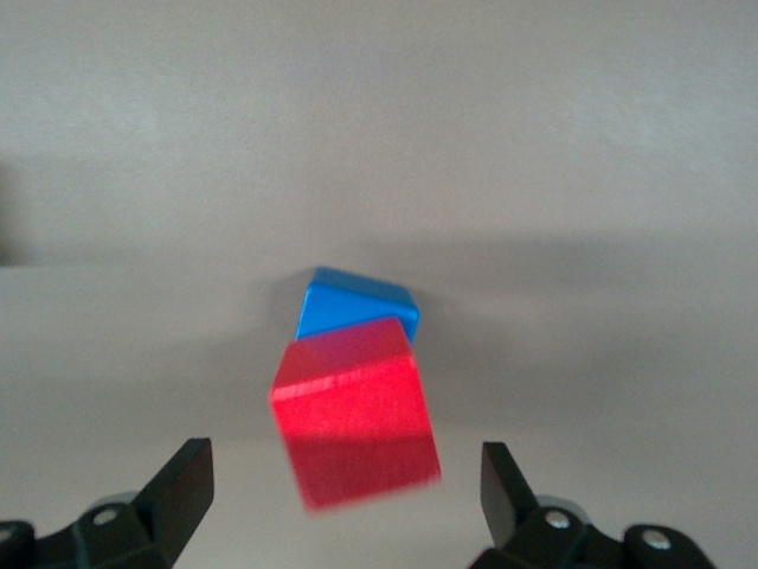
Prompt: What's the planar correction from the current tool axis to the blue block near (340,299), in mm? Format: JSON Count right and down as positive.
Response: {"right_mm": -6, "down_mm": -51}

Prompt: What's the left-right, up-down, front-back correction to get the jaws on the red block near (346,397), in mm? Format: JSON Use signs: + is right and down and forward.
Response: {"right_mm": 0, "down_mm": -27, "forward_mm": -18}

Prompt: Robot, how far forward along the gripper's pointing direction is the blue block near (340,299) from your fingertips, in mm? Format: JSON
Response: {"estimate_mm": 35}

